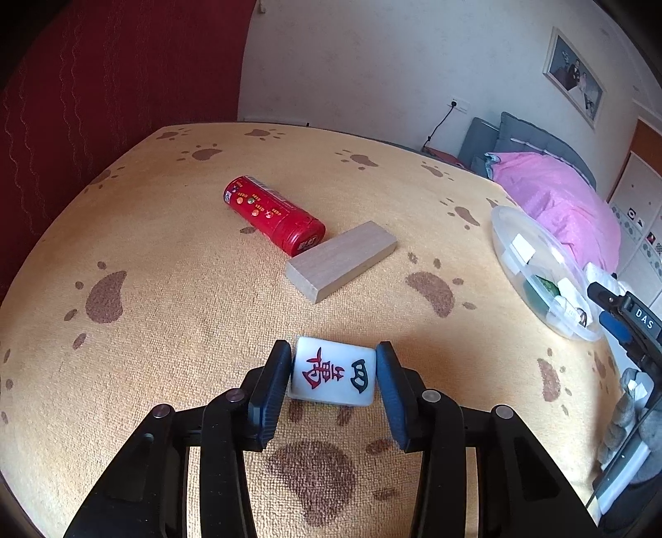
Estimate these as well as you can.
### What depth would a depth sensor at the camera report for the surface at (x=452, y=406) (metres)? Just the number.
0.069

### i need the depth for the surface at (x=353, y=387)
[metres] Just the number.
0.108

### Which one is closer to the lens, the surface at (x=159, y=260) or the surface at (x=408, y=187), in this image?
surface at (x=159, y=260)

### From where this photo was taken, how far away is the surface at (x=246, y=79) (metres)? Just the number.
1.087

